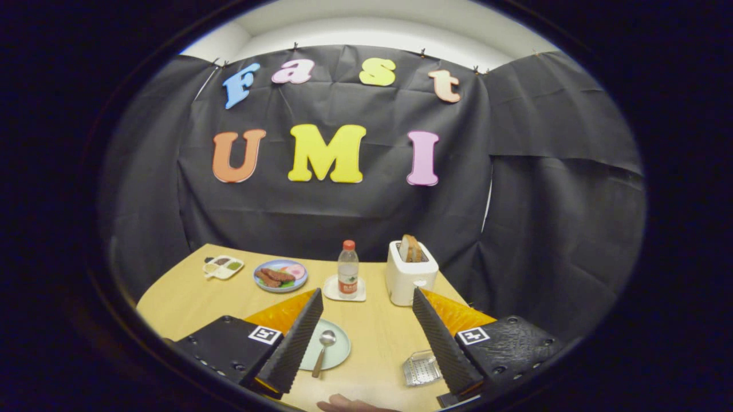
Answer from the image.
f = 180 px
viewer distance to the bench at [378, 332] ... 38.3 cm
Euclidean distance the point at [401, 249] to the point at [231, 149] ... 96.1 cm
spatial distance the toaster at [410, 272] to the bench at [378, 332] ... 21.2 cm
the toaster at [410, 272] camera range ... 44.8 cm
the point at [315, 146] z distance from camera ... 75.9 cm
